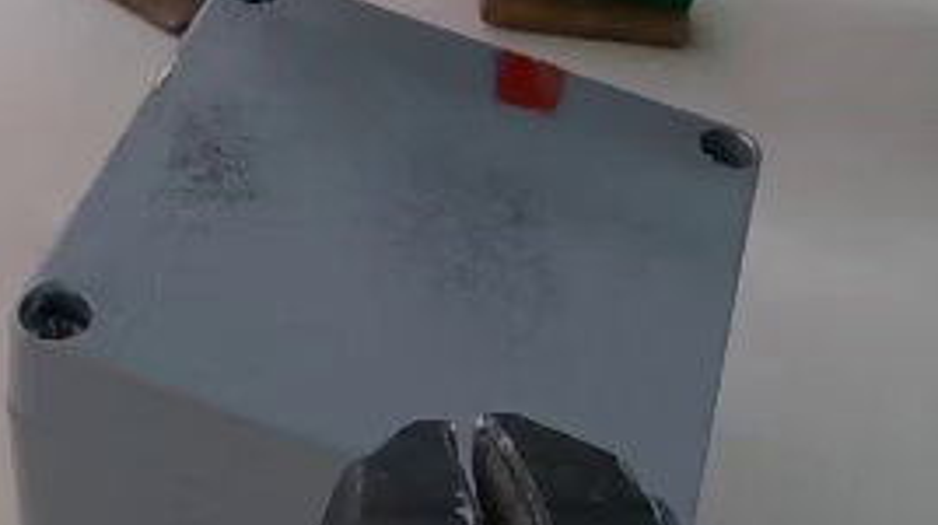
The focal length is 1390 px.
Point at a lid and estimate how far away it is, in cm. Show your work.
Position in the image: (442, 187)
Opposite edges: (117, 152), (722, 351)
Size in the image = √((722 − 117)² + (351 − 152)²) = 637 px
Actual size ≈ 6.7 cm
Distance from the camera = focal length × actual size ÷ size in the image = 1390 × 6.7 ÷ 637 = 14.6 cm
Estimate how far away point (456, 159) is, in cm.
15.6
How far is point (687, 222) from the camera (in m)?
0.156
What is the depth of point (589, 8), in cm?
23.3
